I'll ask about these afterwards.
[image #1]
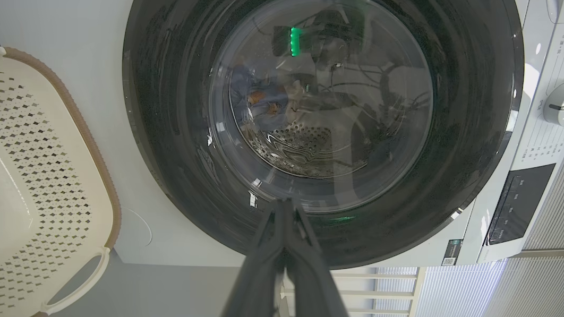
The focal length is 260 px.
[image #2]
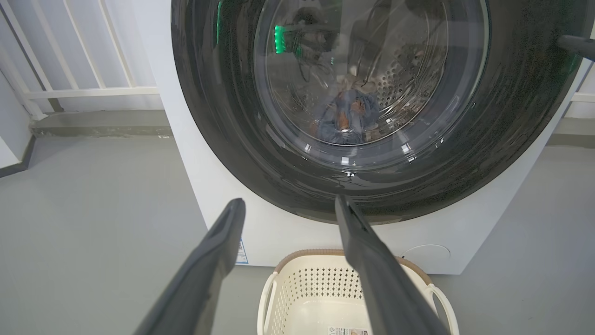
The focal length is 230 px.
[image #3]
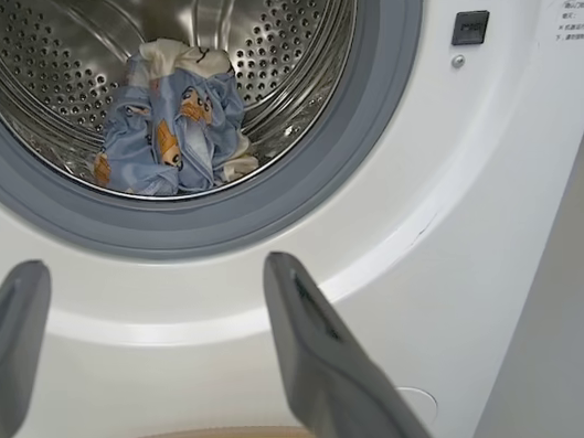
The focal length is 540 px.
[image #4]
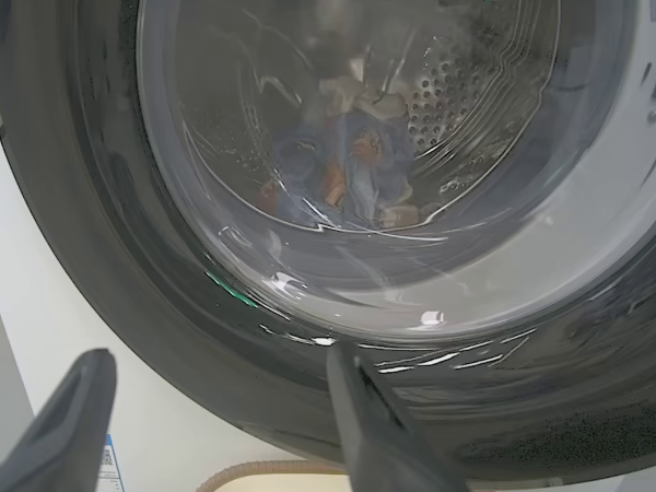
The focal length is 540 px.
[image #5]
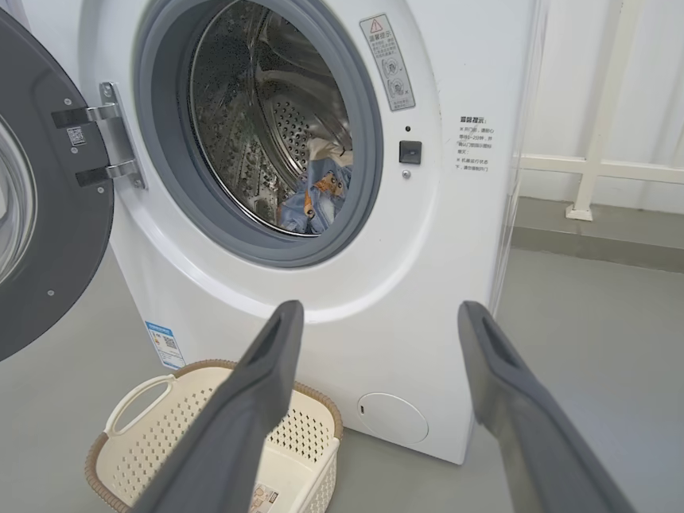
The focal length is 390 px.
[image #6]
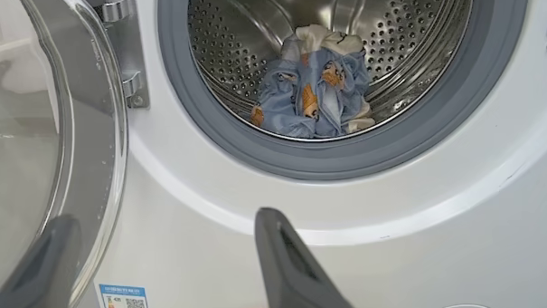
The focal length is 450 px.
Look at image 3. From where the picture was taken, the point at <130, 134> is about 486 mm away.
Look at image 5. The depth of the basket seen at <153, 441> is 538 mm.
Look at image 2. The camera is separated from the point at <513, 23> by 212 mm.
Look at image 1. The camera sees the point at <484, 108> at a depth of 261 mm.
